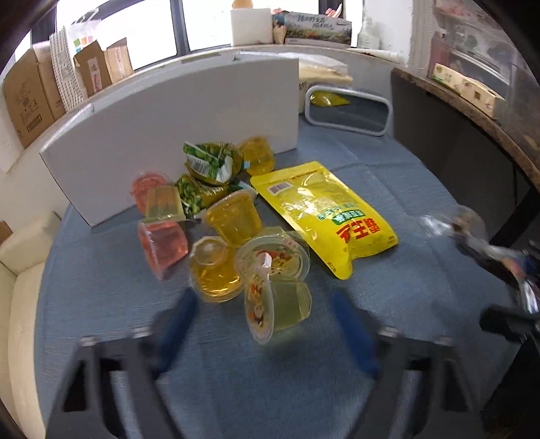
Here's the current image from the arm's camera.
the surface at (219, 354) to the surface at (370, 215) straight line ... 159 mm.
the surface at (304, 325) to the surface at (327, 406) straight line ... 60 mm.
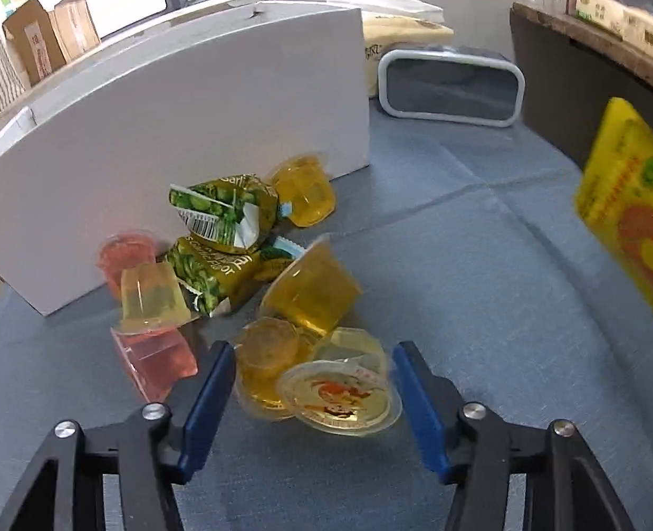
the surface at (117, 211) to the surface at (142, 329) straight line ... 79 mm.
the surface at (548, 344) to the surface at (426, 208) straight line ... 113 mm.
